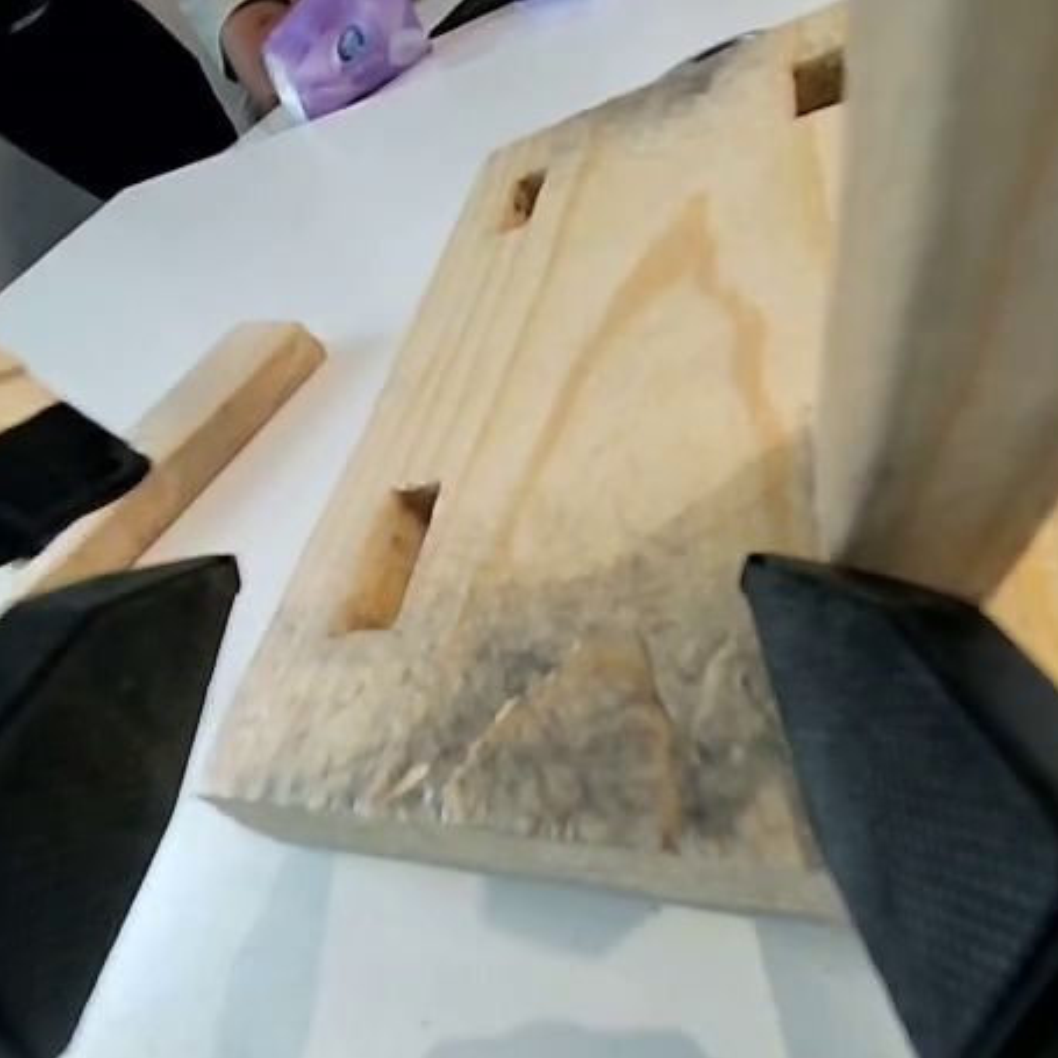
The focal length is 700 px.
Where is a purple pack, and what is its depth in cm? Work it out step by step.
Pixel: (352, 36)
Edge pixels: (269, 73), (411, 2)
Span in the image = √((411 − 269)² + (73 − 2)²) = 159 px
Real span ≈ 12.3 cm
Depth = focal length × real span ÷ span in the image = 700 × 12.3 ÷ 159 = 54.2 cm
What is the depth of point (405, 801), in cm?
10.4
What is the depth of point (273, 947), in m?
0.120
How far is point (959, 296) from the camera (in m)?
0.057
